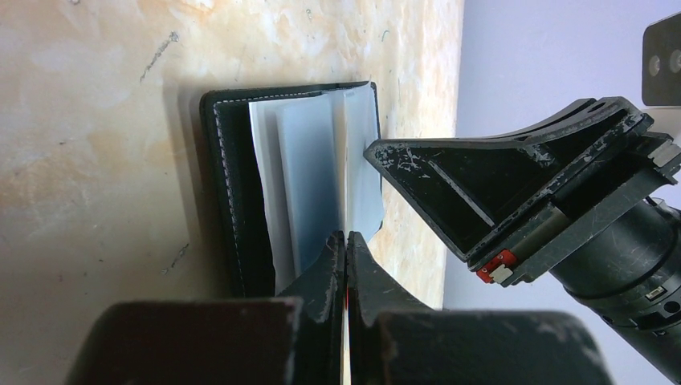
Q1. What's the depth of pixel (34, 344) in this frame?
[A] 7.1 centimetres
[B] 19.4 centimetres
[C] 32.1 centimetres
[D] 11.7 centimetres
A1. [A] 7.1 centimetres

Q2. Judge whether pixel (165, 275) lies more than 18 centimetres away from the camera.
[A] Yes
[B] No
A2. [B] No

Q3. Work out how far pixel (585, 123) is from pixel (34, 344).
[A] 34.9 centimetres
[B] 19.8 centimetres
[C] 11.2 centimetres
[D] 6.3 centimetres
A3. [B] 19.8 centimetres

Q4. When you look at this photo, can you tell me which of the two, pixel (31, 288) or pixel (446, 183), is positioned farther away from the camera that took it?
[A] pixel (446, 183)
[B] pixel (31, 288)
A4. [A] pixel (446, 183)

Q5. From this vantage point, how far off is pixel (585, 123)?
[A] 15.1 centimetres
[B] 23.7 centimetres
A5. [A] 15.1 centimetres

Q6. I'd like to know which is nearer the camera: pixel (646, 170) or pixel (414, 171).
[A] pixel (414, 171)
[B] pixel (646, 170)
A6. [B] pixel (646, 170)

